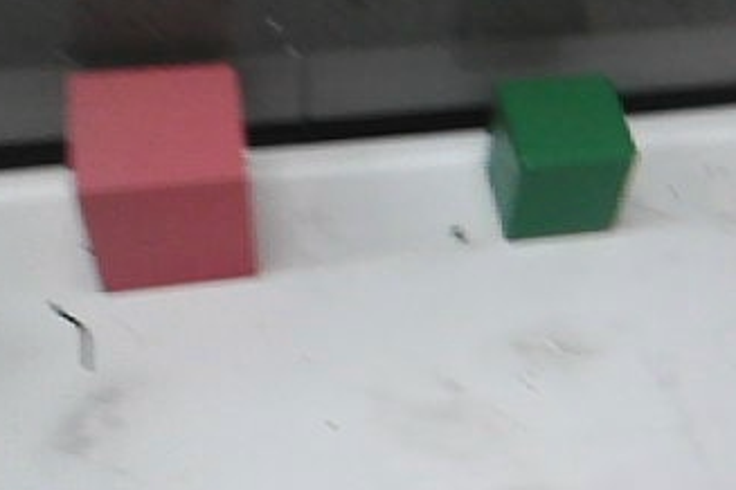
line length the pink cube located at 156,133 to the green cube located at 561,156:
15.0 centimetres
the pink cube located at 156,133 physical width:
5.7 centimetres
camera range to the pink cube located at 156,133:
39.6 centimetres
